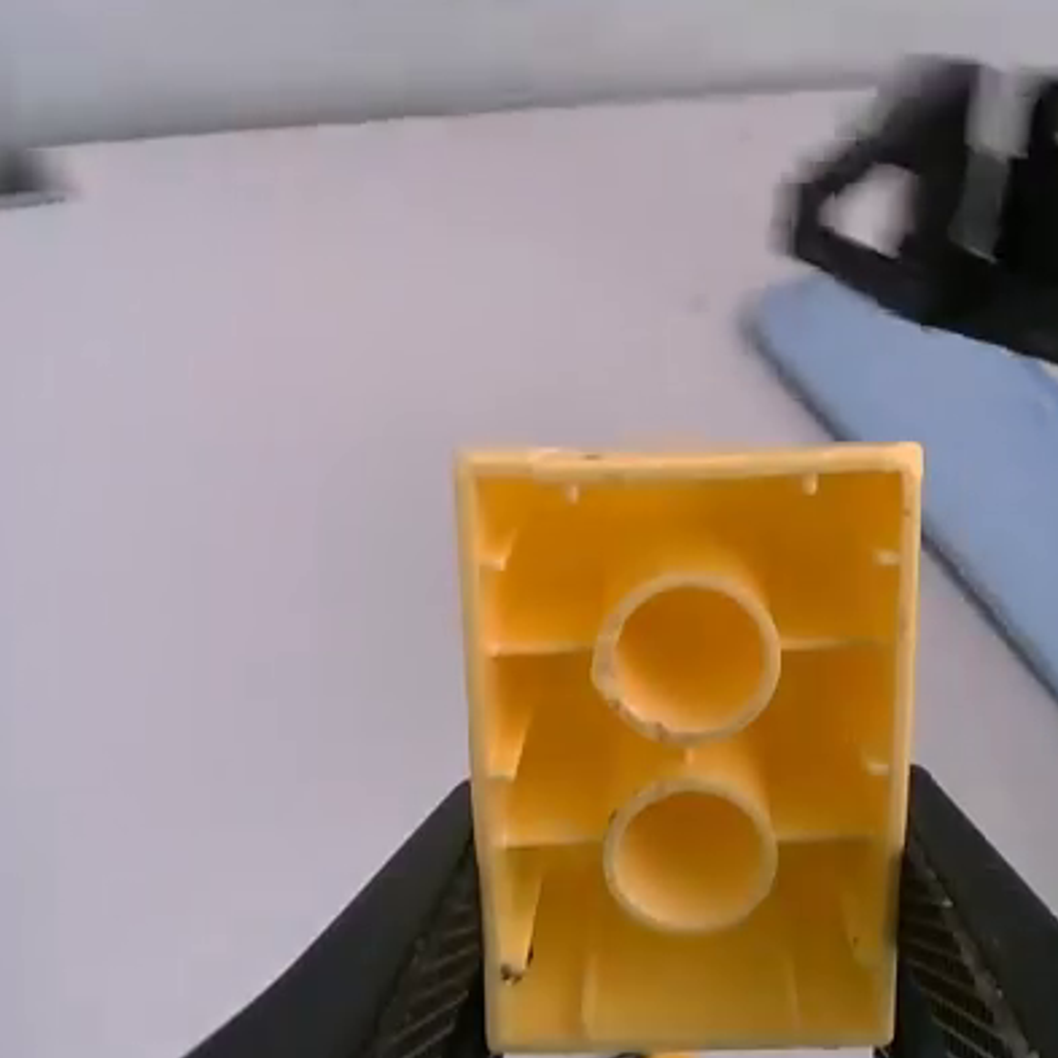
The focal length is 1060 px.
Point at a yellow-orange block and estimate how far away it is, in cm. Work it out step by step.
Pixel: (690, 749)
Edges: (471, 753), (912, 746)
Apparent size = sqrt((912 - 471)^2 + (753 - 746)^2) = 441 px
Real size ≈ 3.3 cm
Distance = focal length * real size / apparent size = 1060 * 3.3 / 441 = 7.9 cm
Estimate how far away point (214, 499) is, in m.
0.383
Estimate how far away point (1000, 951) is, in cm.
6.2
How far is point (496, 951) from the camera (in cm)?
7.9
